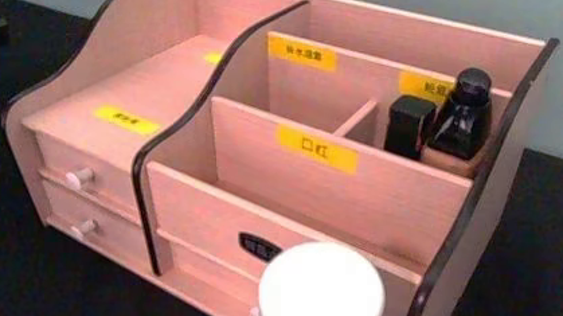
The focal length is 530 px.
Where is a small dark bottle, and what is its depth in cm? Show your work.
Position in the image: (461, 125)
Opposite edges: (451, 154), (484, 72)
Apparent span = √((484 - 451)² + (154 - 72)²) = 88 px
Real span ≈ 4.2 cm
Depth = focal length × real span / apparent span = 530 × 4.2 / 88 = 25.3 cm
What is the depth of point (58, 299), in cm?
32.6
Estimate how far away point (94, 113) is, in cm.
33.9
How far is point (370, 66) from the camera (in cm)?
31.0
